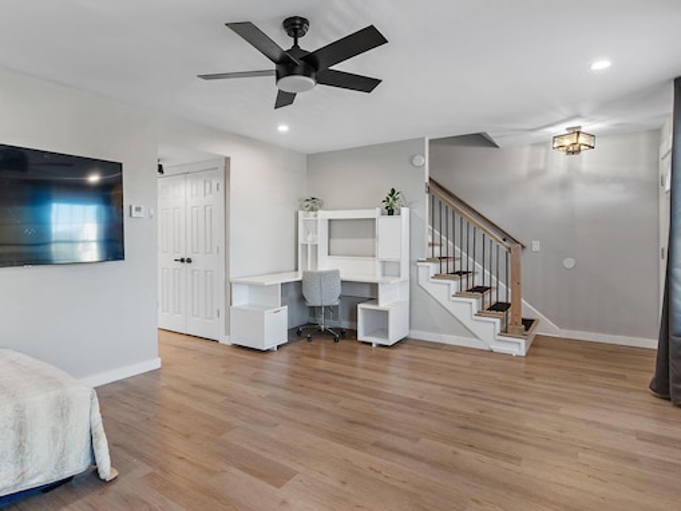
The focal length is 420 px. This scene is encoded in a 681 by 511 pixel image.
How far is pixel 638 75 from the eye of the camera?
3270 millimetres

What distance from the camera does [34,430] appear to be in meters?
1.86

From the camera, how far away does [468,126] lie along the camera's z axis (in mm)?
4569

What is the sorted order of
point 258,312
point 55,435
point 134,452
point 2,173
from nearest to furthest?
1. point 55,435
2. point 134,452
3. point 2,173
4. point 258,312

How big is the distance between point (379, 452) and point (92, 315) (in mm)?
2544

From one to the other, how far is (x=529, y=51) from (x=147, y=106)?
3.06 metres

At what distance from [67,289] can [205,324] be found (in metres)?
1.99

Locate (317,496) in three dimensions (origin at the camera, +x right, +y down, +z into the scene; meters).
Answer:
(-0.11, 1.16, 1.97)

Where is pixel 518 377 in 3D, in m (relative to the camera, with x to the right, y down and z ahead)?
(1.57, 1.09, 3.80)

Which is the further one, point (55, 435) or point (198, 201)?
point (198, 201)

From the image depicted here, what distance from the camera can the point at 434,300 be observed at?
16.7ft

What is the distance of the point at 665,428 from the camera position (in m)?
2.83

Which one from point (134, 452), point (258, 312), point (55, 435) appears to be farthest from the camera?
point (258, 312)

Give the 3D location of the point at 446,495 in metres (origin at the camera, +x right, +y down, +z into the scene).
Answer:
(0.50, 1.16, 2.02)

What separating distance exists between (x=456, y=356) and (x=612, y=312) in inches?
83.6

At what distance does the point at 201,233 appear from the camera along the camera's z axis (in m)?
4.98

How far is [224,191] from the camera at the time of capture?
15.6 ft

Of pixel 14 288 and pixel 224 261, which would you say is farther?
pixel 224 261

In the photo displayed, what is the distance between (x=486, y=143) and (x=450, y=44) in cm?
328

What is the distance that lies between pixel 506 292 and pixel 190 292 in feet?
13.5

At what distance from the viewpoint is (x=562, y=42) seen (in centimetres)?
270

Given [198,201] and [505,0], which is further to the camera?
[198,201]

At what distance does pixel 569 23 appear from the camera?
8.13 feet
